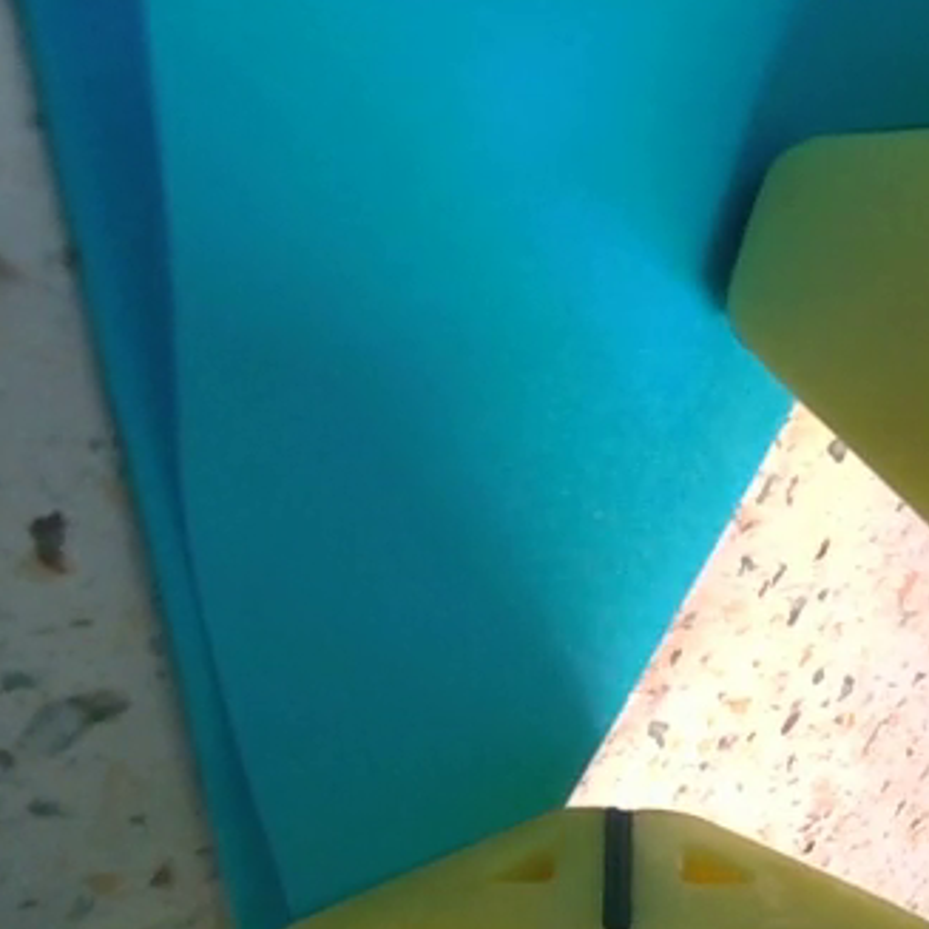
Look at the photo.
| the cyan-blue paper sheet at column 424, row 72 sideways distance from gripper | Left: 0.01 metres |
